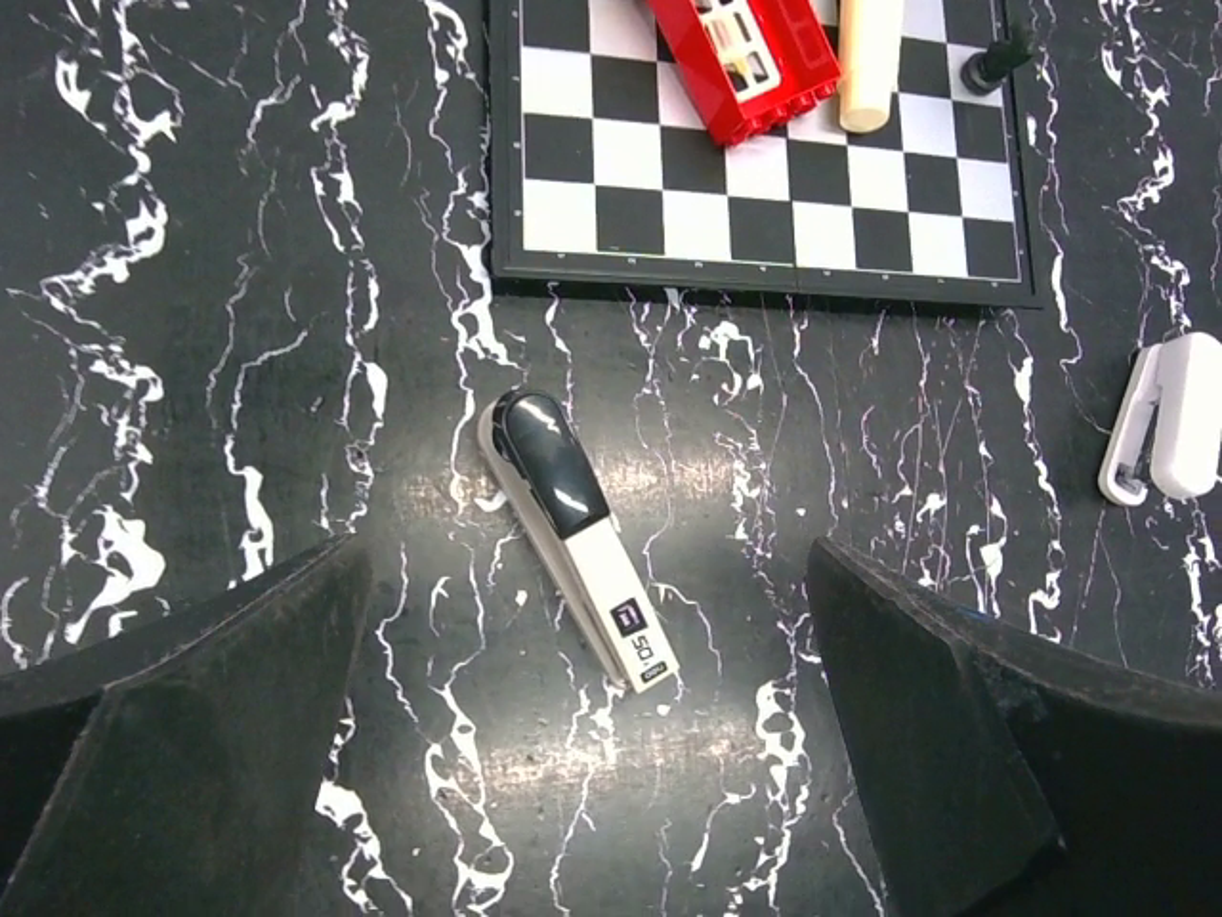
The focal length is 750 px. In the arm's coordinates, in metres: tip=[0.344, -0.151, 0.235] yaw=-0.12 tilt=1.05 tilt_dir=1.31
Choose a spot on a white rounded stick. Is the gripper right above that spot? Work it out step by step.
White rounded stick: pixel (867, 85)
Where the gripper would land: (478, 573)
Gap right in the picture ≈ 0.187 m
Gap up in the picture ≈ 0.253 m
Picture right, in the arm's axes = (cos(yaw), sin(yaw)) = (cos(-0.12), sin(-0.12)) = (0.993, -0.120)
Picture up, in the arm's axes = (-sin(yaw), cos(yaw)) = (0.120, 0.993)
Move = gap right × picture right + gap up × picture up = 0.187 × (0.993, -0.120) + 0.253 × (0.120, 0.993) = (0.216, 0.229) m
Target = tip + move = (0.344, -0.151) + (0.216, 0.229) = (0.560, 0.078) m
Distance to move = √(0.216² + 0.229²) = 0.315 m
Lined up (within 0.02 m)? 0.315 ≥ 0.02, so no
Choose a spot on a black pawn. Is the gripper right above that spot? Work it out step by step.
Black pawn: pixel (990, 65)
Where the gripper would land: (478, 573)
Gap right in the picture ≈ 0.274 m
Gap up in the picture ≈ 0.288 m
Picture right, in the arm's axes = (cos(yaw), sin(yaw)) = (cos(-0.12), sin(-0.12)) = (0.993, -0.120)
Picture up, in the arm's axes = (-sin(yaw), cos(yaw)) = (0.120, 0.993)
Move = gap right × picture right + gap up × picture up = 0.274 × (0.993, -0.120) + 0.288 × (0.120, 0.993) = (0.307, 0.253) m
Target = tip + move = (0.344, -0.151) + (0.307, 0.253) = (0.651, 0.102) m
Distance to move = √(0.307² + 0.253²) = 0.398 m
Lined up (within 0.02 m)? 0.398 ≥ 0.02, so no
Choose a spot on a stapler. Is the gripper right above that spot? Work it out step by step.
Stapler: pixel (531, 449)
Where the gripper would land: (478, 573)
Gap right in the picture ≈ 0.015 m
Gap up in the picture ≈ 0.050 m
Picture right, in the arm's axes = (cos(yaw), sin(yaw)) = (cos(-0.12), sin(-0.12)) = (0.993, -0.120)
Picture up, in the arm's axes = (-sin(yaw), cos(yaw)) = (0.120, 0.993)
Move = gap right × picture right + gap up × picture up = 0.015 × (0.993, -0.120) + 0.050 × (0.120, 0.993) = (0.021, 0.048) m
Target = tip + move = (0.344, -0.151) + (0.021, 0.048) = (0.365, -0.103) m
Distance to move = √(0.021² + 0.048²) = 0.052 m
Lined up (within 0.02 m)? 0.052 ≥ 0.02, so no
